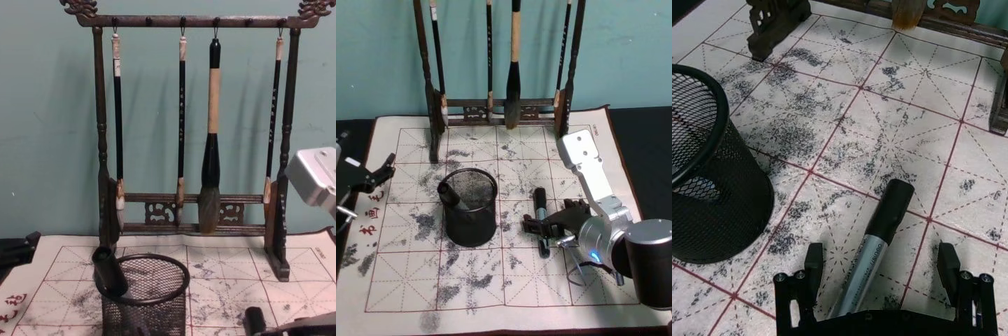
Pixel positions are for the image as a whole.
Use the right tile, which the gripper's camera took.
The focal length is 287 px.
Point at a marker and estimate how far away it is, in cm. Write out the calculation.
Location: (871, 248)
Endpoints: (861, 246), (883, 257)
Size in the image = sqrt((883 - 861)^2 + (257 - 246)^2) = 25 px
Real size ≈ 1.6 cm
Depth = focal length * real size / size in the image = 287 * 1.6 / 25 = 18.4 cm
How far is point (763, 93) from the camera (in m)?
0.275
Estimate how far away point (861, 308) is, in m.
0.177
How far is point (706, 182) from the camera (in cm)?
13.9
